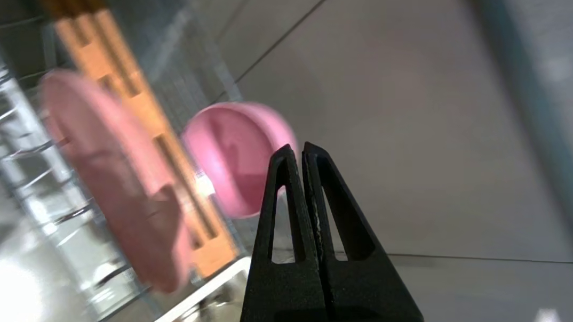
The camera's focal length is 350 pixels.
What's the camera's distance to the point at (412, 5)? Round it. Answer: I'd say 12 inches.
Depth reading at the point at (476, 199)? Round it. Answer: The depth is 14 inches.
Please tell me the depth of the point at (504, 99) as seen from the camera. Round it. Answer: Approximately 12 inches.
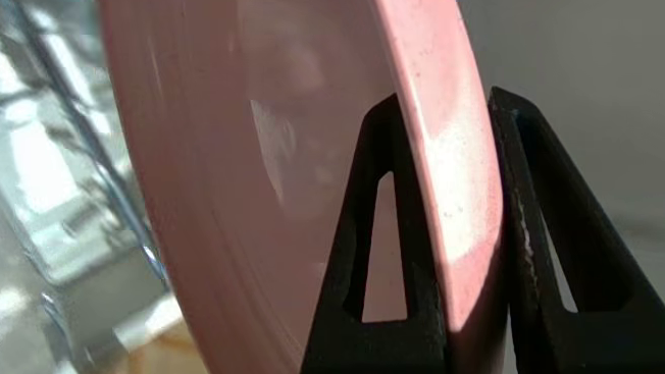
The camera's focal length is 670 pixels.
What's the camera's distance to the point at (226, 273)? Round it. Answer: I'd say 10 inches.
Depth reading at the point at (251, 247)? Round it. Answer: The depth is 10 inches.
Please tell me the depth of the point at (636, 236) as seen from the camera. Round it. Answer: Approximately 18 inches.
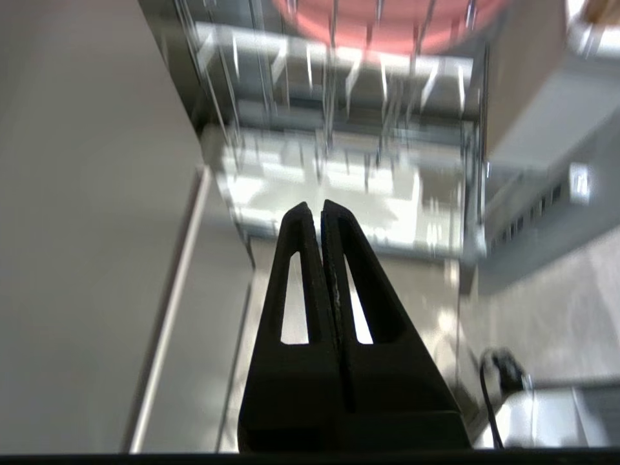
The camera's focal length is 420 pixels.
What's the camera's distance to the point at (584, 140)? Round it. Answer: I'd say 14 inches.
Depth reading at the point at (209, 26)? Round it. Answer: The depth is 15 inches.
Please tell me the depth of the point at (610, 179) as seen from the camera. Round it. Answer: Approximately 16 inches.
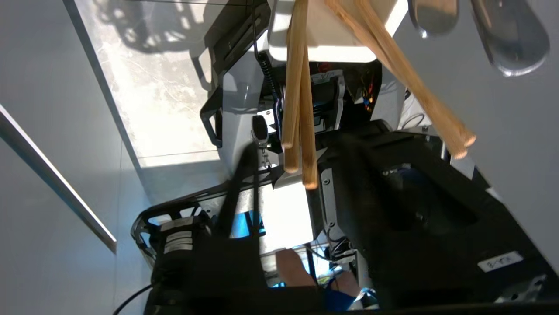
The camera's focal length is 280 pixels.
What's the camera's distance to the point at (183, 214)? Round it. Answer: I'd say 17 inches.
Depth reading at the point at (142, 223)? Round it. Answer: The depth is 17 inches.
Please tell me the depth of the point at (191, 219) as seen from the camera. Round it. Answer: Approximately 17 inches.
